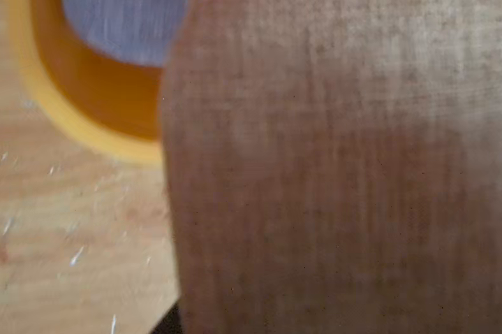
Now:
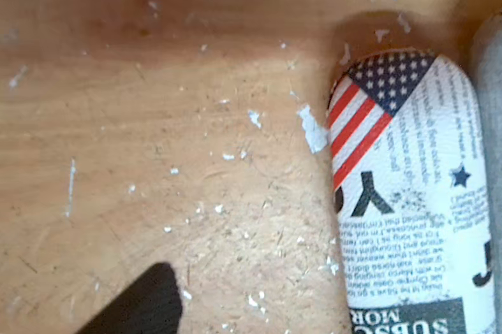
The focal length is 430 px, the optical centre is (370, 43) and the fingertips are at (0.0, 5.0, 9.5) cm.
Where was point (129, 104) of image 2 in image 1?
[155, 270]
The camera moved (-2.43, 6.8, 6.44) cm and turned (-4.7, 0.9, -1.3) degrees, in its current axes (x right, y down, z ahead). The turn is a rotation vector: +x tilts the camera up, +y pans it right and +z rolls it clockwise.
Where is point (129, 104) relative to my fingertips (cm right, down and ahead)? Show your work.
In image 1: (155, 270)
Lens distortion: small, but non-square pixels can throw off triangulation
Depth: about 16.6 cm
Right of the camera: about -9.4 cm
Down from the camera: about 2.2 cm
Offset = (right, down, depth) - fingertips = (-9.4, 2.2, 16.6) - (0.0, 5.0, 9.5) = (-9.4, -2.8, 7.1) cm
Between the fingers? no
